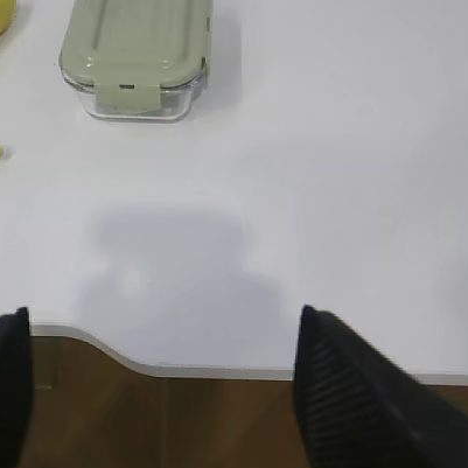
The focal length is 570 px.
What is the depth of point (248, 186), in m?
0.404
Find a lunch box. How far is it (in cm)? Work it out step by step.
Location: (137, 41)
Endpoints: (61, 47), (210, 47)
Apparent span = 210 − 61 = 149 px
True span ≈ 10.7 cm
Distance from the camera = focal length × true span ÷ apparent span = 570 × 10.7 ÷ 149 = 40.9 cm
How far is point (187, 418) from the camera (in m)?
1.152
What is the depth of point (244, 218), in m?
0.388
